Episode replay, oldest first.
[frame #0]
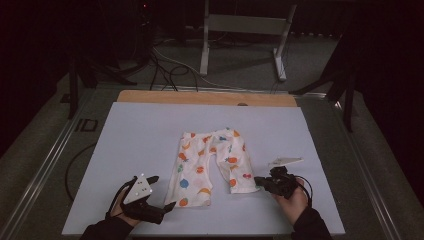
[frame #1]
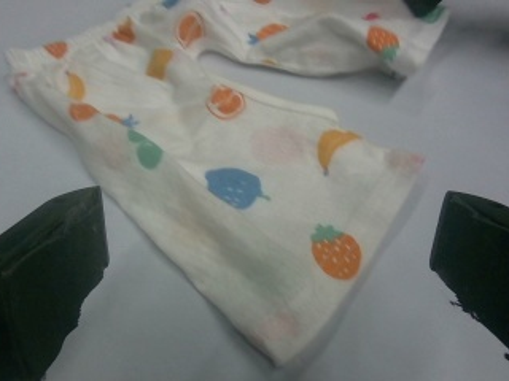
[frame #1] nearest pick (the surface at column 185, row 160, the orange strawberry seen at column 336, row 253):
The orange strawberry seen at column 336, row 253.
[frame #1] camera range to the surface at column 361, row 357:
138 mm.
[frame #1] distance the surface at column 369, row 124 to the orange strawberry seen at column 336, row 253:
107 mm.
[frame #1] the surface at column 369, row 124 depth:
233 mm.
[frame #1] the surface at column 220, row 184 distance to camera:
184 mm.
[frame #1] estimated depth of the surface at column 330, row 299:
150 mm.
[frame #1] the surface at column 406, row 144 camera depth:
221 mm.
